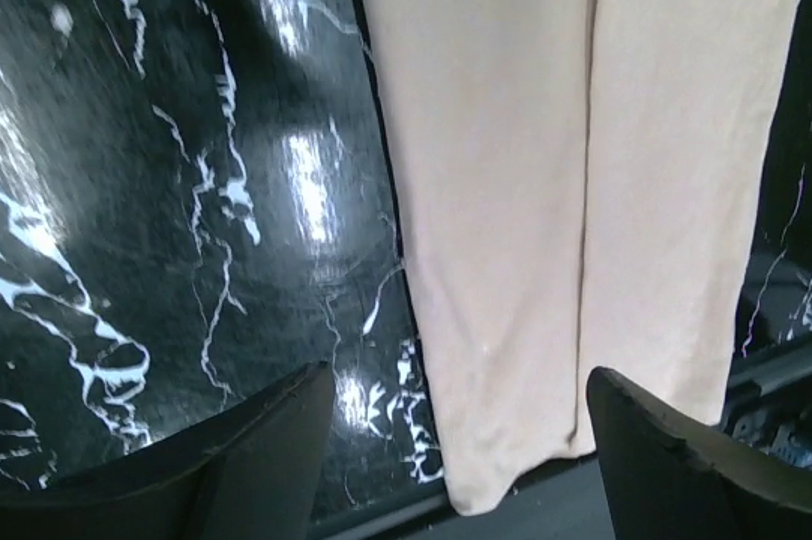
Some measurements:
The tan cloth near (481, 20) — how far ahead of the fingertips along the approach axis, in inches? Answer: 5.5 inches.
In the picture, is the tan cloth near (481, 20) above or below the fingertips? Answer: Above.
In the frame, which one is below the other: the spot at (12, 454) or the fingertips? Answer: The spot at (12, 454).
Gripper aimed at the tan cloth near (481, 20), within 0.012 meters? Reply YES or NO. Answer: NO.
